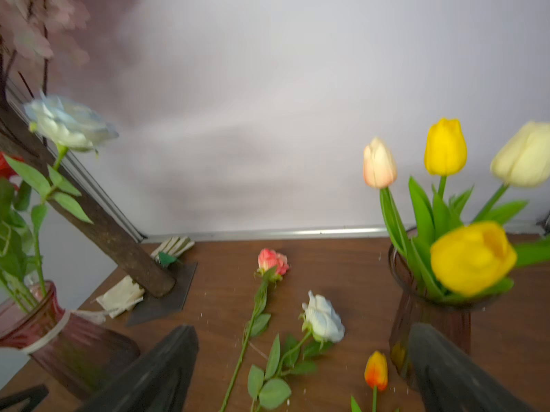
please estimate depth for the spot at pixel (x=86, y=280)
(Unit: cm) 77 centimeters
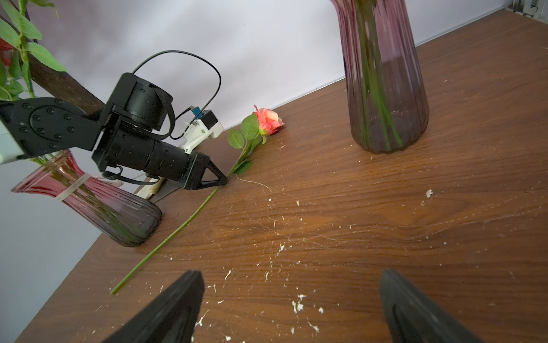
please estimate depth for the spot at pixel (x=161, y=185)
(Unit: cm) 65 centimeters
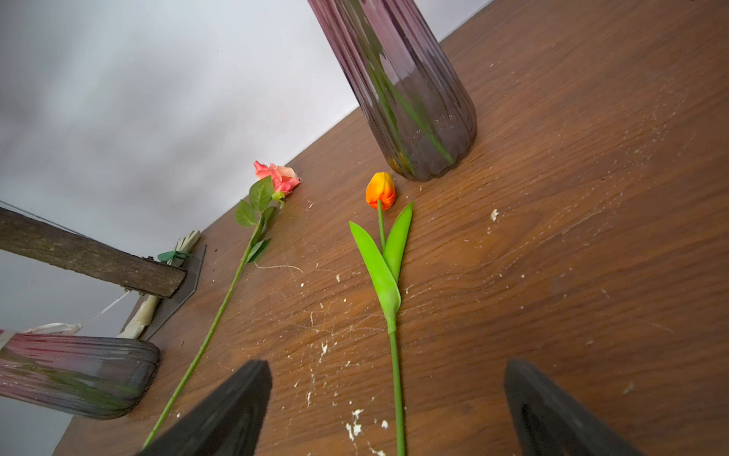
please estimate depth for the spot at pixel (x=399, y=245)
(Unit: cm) 24 centimeters
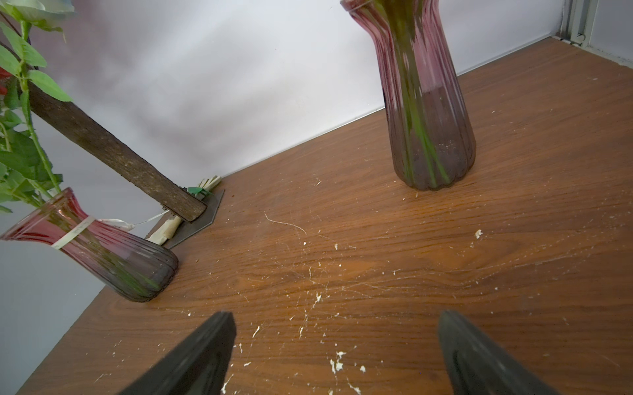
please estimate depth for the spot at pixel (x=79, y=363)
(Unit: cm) 43 centimeters
